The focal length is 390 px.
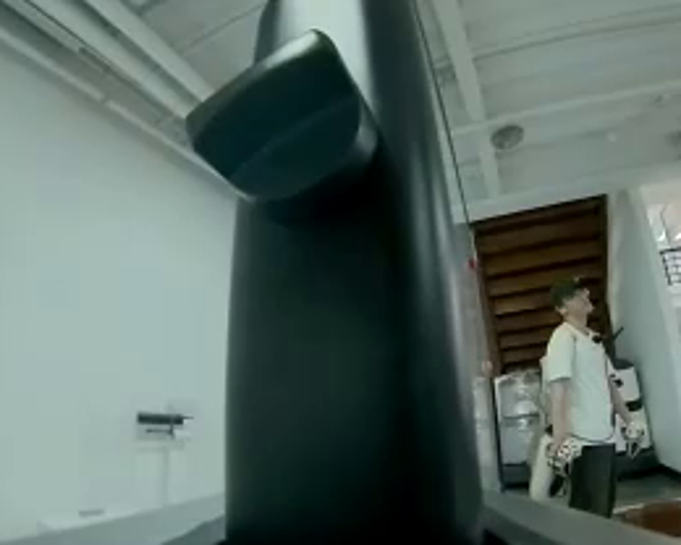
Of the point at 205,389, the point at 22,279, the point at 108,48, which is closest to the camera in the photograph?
the point at 22,279

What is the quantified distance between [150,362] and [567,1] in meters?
2.57

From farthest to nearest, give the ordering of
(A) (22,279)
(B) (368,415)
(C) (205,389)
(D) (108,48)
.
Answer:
(C) (205,389) → (D) (108,48) → (A) (22,279) → (B) (368,415)

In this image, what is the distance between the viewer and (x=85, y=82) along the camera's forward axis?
1.56 m

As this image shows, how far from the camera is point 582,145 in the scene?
100.45 inches

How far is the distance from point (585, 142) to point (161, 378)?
121.73 inches

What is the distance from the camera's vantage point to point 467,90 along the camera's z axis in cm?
194.4

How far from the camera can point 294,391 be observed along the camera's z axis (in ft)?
0.24

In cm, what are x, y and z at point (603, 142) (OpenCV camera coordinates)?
(189.4, -97.1, 248.4)

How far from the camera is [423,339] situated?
7.0 cm

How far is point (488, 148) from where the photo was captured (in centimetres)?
240.4

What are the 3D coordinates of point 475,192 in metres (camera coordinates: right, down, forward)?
(1.092, -0.662, 3.099)

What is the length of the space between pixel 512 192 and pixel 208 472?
9.069 feet

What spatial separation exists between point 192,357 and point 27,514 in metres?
1.03

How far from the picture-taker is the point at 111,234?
166.9 centimetres

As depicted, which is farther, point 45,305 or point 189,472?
point 189,472

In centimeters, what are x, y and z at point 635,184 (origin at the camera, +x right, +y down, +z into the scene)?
(217.8, -68.6, 249.5)

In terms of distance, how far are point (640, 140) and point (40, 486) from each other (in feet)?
12.77

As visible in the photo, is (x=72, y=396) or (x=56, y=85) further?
(x=56, y=85)

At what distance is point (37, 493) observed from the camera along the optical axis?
108.3 cm

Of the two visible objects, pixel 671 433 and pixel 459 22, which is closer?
pixel 459 22

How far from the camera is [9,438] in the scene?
3.481 feet

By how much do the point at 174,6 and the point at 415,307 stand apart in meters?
2.09
